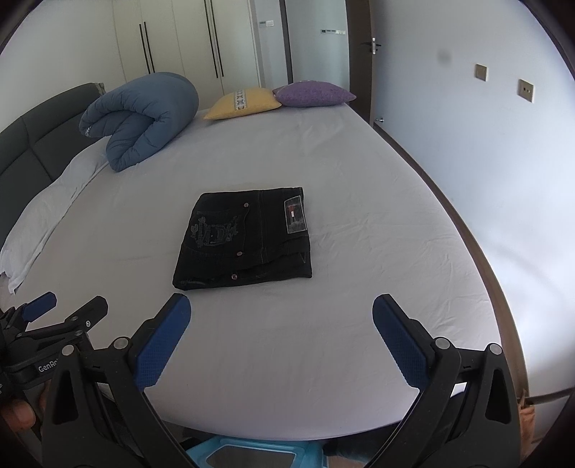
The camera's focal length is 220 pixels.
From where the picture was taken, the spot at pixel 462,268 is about 31.1 cm away.
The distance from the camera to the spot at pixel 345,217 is 42.9 cm.
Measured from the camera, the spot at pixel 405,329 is 8.3 cm away.
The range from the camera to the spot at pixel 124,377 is 4.8 cm.
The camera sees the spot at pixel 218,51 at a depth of 168.2 cm.
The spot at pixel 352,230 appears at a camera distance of 40.4 cm.
